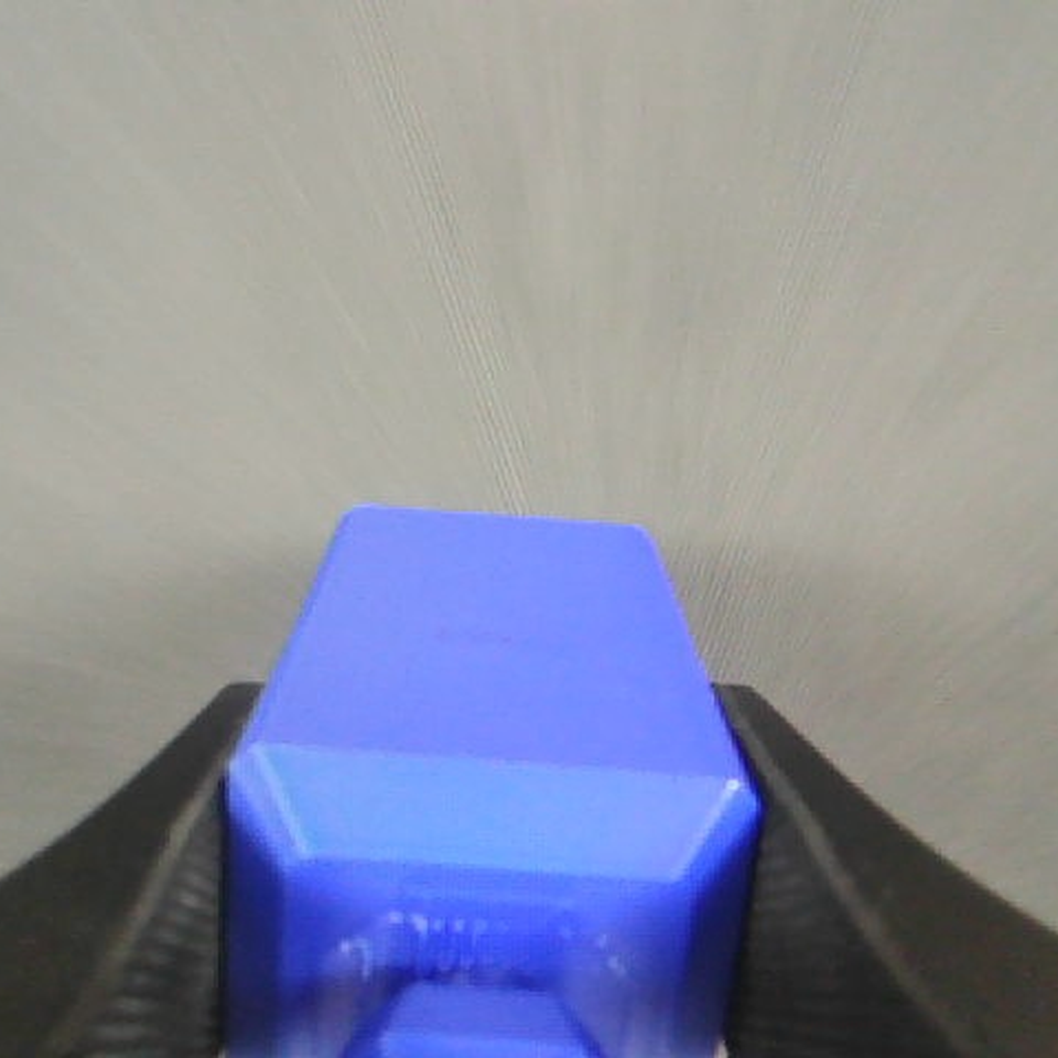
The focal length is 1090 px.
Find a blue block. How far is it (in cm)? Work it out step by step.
Position in the image: (490, 794)
Edges: (228, 782), (748, 782)
Span in pixels = 748 − 228 = 520 px
Physical span ≈ 4.4 cm
Distance from the camera = focal length × physical span / span in pixels = 1090 × 4.4 / 520 = 9.2 cm
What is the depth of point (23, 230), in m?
0.230
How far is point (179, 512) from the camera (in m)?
0.236
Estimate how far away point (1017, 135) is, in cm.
21.7
